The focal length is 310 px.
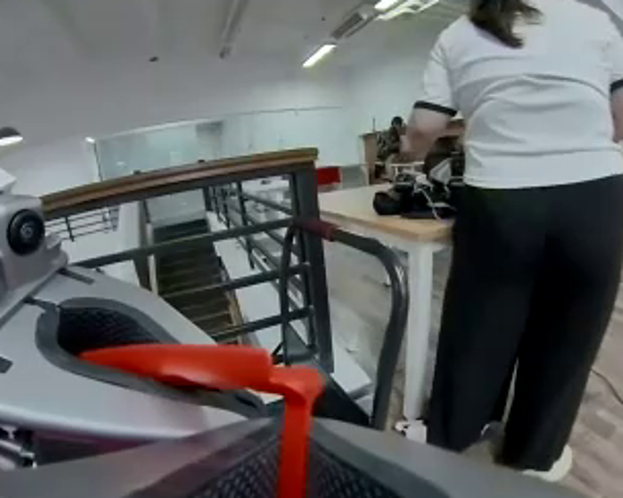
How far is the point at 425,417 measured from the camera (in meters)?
1.049

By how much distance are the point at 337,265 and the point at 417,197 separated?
6.611 feet

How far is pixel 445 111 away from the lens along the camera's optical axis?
31.05 inches

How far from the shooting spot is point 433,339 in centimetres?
165.0

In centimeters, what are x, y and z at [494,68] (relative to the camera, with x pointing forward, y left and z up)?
(62.6, -43.7, 42.8)

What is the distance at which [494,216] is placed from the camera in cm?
70.2

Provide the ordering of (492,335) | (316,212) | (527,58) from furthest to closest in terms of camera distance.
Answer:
1. (316,212)
2. (492,335)
3. (527,58)

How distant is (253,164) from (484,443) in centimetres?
128.5

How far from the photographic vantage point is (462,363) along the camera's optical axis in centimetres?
82.4

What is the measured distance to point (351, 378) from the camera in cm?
130.0

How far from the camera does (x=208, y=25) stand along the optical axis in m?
4.723

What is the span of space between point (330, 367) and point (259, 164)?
0.891 m

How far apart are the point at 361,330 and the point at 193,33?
602.3cm

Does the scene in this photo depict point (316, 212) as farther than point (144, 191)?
Yes

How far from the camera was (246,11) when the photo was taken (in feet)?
13.513

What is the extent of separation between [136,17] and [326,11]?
314.3cm

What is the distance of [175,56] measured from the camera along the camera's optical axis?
547.6 centimetres

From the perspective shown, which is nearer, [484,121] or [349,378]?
[484,121]

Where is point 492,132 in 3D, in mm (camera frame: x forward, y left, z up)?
(683, -445, 287)

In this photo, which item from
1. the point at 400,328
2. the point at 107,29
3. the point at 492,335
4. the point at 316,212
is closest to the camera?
the point at 400,328

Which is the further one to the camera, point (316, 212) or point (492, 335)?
point (316, 212)

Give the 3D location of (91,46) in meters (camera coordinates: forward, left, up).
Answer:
(4.311, 3.952, 3.802)

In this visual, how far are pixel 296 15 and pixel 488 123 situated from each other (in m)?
5.470
